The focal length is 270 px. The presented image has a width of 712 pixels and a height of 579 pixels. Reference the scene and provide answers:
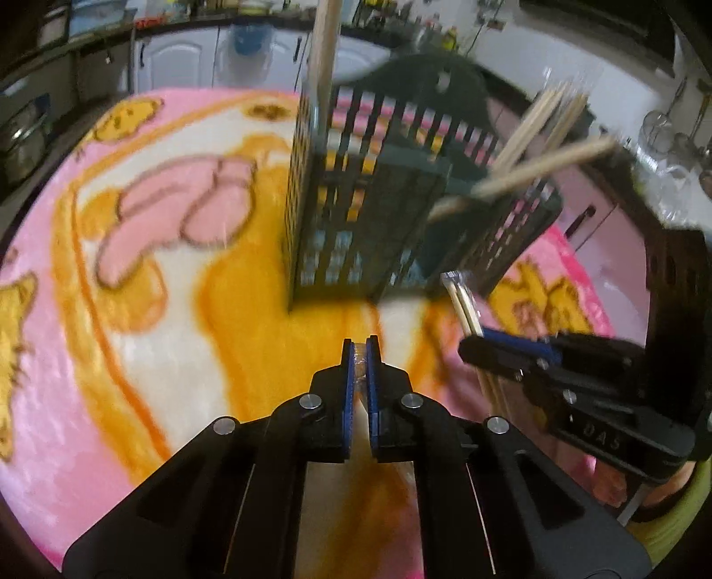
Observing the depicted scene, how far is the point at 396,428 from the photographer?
67mm

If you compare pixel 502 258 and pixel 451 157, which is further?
pixel 502 258

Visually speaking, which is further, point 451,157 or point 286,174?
point 286,174

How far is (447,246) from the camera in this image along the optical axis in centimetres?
16.8

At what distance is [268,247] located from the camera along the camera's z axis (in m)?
0.19

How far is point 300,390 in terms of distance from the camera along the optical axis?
0.14 metres

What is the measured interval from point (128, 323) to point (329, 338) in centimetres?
13.1

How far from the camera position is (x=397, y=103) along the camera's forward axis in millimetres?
146

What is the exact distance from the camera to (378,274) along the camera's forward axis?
16.8 centimetres

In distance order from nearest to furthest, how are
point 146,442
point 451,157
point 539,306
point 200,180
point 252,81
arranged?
1. point 146,442
2. point 451,157
3. point 200,180
4. point 539,306
5. point 252,81

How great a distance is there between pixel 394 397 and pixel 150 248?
0.19 metres

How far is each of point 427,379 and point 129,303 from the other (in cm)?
20.2

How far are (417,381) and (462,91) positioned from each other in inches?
7.74

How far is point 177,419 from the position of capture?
0.356ft

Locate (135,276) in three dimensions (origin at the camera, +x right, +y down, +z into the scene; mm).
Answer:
(-153, -5, 145)

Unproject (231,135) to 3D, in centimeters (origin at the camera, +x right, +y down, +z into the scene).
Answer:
(-15.6, -18.5, 28.1)

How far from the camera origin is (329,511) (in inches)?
4.07
